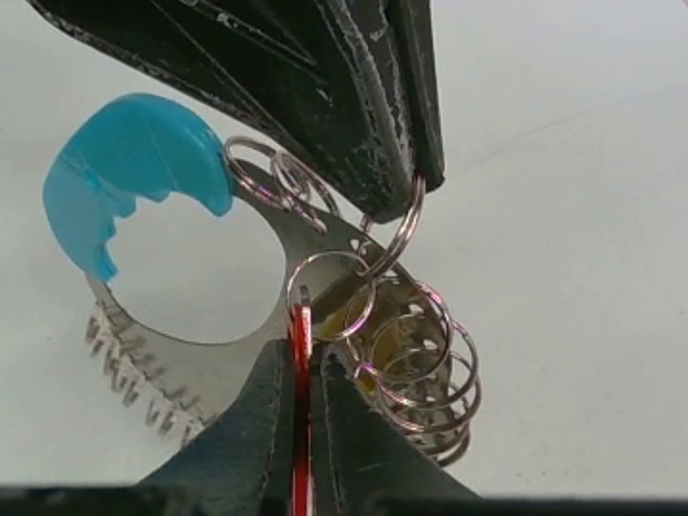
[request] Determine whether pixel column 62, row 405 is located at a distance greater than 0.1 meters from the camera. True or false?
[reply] True.
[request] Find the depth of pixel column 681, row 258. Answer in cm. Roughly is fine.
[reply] I'd say 53 centimeters.
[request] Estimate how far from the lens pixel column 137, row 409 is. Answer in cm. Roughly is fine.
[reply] Pixel column 137, row 409 sits about 33 centimeters away.
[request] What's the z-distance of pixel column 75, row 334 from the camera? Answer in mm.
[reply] Maybe 339 millimeters.
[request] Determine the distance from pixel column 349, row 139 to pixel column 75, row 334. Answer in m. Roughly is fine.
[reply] I get 0.24 meters.
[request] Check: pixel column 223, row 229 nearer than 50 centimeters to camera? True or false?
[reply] True.
